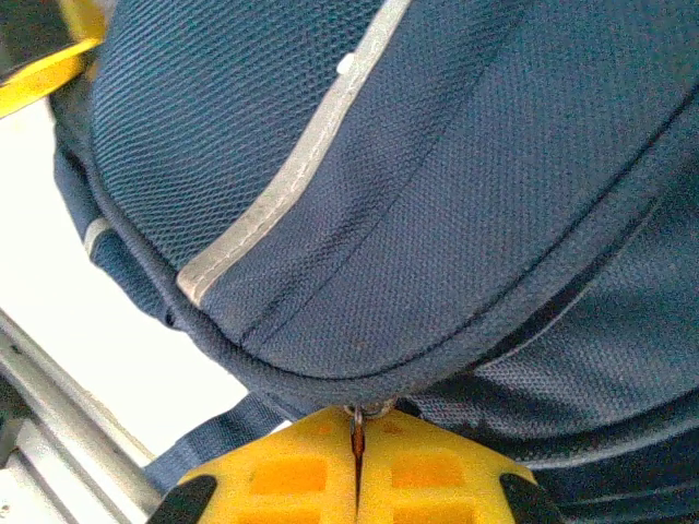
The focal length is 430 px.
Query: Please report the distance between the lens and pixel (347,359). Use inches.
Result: 3.1 in.
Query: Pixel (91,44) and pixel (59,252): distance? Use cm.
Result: 18.0 cm.
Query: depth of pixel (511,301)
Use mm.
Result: 72 mm.
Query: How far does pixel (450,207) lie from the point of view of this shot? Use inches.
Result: 3.1 in.
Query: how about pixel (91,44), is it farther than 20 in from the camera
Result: No.
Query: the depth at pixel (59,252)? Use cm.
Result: 32.3 cm.
